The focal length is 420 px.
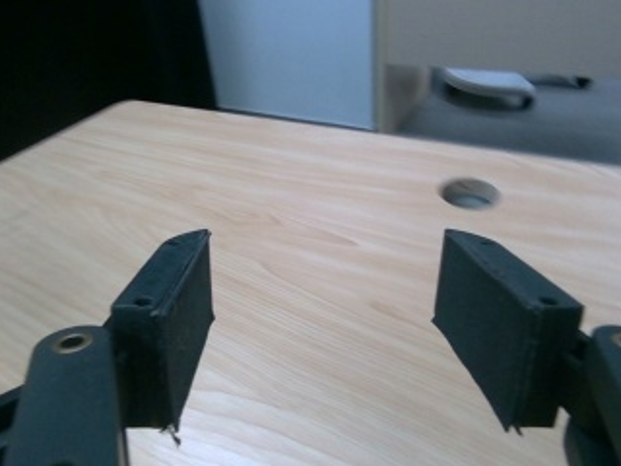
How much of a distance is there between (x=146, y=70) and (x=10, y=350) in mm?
1444

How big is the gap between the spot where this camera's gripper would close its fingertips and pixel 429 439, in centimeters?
15.3

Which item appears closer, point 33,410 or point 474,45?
point 33,410

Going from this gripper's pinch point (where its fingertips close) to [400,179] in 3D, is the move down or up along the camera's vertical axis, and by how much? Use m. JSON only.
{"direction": "up", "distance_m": 0.057}

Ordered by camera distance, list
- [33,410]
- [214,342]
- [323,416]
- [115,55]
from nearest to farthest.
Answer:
[33,410] → [323,416] → [214,342] → [115,55]

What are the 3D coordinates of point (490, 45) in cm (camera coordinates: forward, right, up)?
(129.5, 54.2, 56.7)

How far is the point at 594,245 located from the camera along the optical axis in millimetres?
311

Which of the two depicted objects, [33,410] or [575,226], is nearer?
[33,410]

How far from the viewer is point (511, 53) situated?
128.0 centimetres

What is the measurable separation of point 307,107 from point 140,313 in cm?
171.8

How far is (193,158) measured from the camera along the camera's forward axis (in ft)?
1.582

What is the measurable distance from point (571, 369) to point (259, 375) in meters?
0.206

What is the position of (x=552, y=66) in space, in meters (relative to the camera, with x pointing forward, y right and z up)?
(1.249, 0.700, 0.482)

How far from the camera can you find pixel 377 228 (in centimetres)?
34.9

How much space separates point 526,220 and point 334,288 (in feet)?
0.542

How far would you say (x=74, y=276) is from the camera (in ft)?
1.108

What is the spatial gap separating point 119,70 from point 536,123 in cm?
158.5

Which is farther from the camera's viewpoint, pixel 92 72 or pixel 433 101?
pixel 433 101

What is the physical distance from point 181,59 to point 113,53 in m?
0.232

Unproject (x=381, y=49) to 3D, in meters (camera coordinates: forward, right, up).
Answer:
(1.442, 0.240, 0.624)

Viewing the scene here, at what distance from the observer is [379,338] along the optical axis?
0.265 meters

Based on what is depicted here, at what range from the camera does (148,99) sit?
5.157ft

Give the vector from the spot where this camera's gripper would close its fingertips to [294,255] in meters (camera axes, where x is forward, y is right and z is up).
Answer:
(0.220, -0.017, -0.011)

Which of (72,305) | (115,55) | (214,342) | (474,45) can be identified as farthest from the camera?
(115,55)

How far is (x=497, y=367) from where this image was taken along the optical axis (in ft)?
0.261

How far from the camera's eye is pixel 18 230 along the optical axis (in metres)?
0.401

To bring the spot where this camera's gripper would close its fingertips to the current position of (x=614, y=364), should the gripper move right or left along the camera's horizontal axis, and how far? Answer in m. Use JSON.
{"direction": "right", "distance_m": 0.040}
